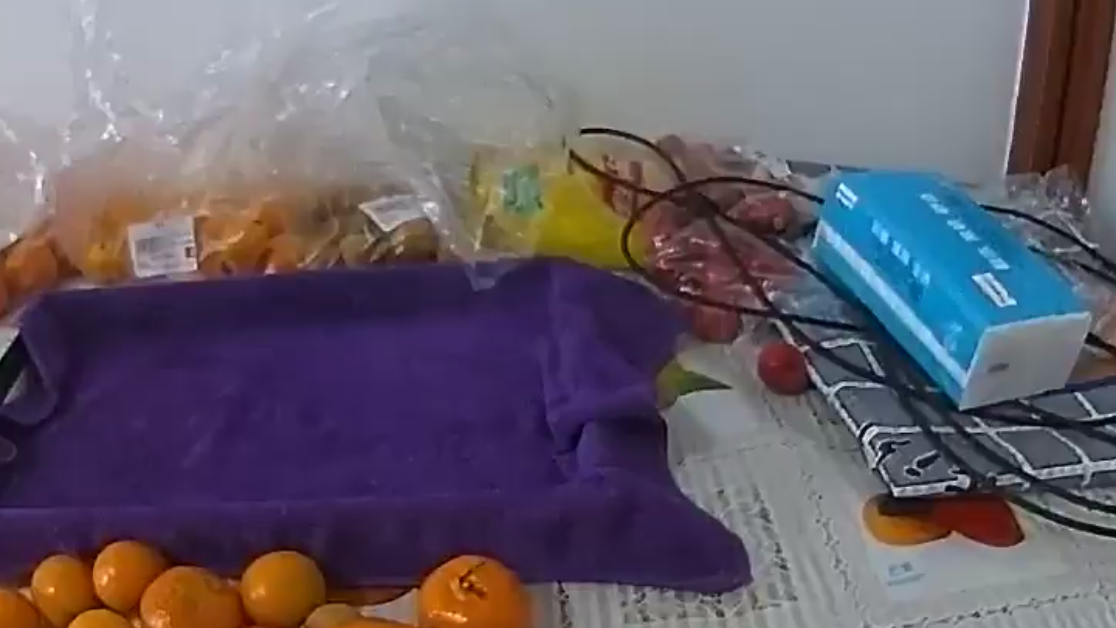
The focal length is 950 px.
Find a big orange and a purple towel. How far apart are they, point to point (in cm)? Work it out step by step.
Big orange: at (471, 603), depth ≈ 33.9 cm
Purple towel: at (385, 422), depth ≈ 47.4 cm
Offset across the image ≈ 8.0 cm
Depth offset = 47.4 - 33.9 = 13.5 cm
Total distance = sqrt(offset across the image^2 + depth offset^2) = sqrt(8.0^2 + 13.5^2) = 15.7 cm
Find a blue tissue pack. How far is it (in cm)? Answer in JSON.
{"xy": [963, 296], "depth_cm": 43.9}
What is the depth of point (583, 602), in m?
0.381
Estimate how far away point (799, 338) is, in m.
0.508
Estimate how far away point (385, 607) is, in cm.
38.3
